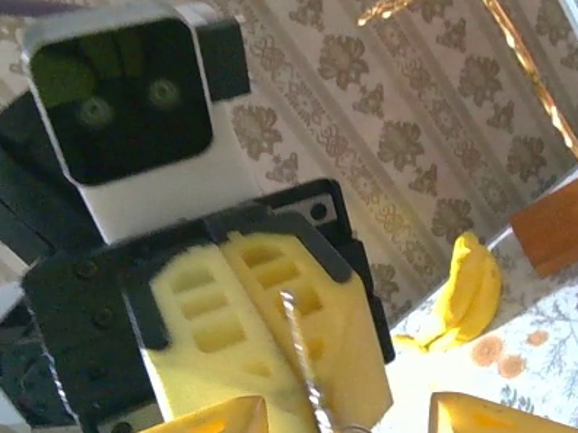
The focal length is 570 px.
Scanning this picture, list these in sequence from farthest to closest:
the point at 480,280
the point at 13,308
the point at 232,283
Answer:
the point at 480,280, the point at 13,308, the point at 232,283

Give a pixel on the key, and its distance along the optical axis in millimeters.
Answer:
[304, 359], 114 millimeters

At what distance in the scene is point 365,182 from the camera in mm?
753

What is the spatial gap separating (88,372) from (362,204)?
61.2 centimetres

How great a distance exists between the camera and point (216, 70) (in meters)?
0.168

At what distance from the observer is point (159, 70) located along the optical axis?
153mm

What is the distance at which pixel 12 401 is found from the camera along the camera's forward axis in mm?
311

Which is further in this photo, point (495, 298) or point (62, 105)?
point (495, 298)

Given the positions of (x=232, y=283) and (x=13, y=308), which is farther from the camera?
(x=13, y=308)

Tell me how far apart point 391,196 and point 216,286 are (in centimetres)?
64.7

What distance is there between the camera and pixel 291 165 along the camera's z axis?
2.381 ft

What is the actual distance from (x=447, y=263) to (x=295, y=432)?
736mm

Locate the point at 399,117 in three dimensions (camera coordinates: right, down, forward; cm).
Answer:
(14.6, -13.1, 74.0)

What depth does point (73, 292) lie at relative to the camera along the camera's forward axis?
16.3 cm

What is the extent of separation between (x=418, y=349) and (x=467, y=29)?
0.419 metres

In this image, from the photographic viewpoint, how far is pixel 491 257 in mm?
648

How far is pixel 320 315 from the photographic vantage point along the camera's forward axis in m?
0.125

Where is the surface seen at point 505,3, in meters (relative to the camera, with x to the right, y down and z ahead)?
(0.290, -0.286, 0.733)
